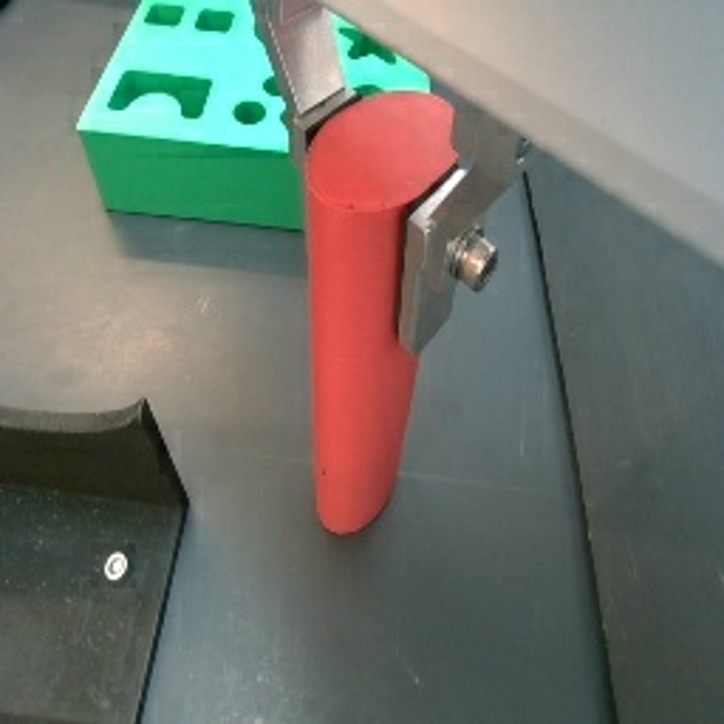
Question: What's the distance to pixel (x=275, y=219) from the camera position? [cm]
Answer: That's 31.5 centimetres.

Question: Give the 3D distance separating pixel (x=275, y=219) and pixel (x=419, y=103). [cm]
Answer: Around 19.5 centimetres, point to point.

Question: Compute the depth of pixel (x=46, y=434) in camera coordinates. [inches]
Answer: Depth: 7.0 inches.

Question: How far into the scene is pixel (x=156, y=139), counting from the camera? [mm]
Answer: About 278 millimetres from the camera.

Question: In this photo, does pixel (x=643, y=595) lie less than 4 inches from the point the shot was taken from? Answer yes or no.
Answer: No

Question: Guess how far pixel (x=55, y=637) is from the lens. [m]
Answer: Looks like 0.190 metres.

